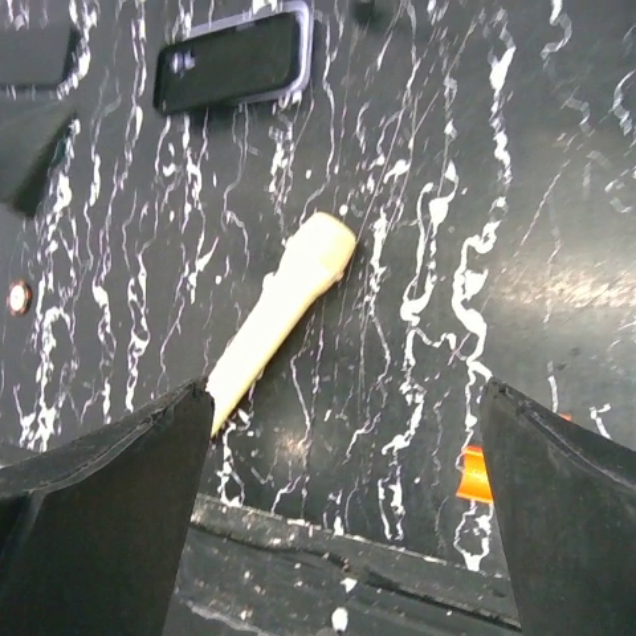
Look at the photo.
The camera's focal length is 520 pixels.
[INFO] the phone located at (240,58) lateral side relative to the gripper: left
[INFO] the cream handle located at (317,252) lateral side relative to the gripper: left
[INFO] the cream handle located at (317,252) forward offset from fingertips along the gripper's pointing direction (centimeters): 20.5
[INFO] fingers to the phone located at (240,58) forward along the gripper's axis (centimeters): 40.5
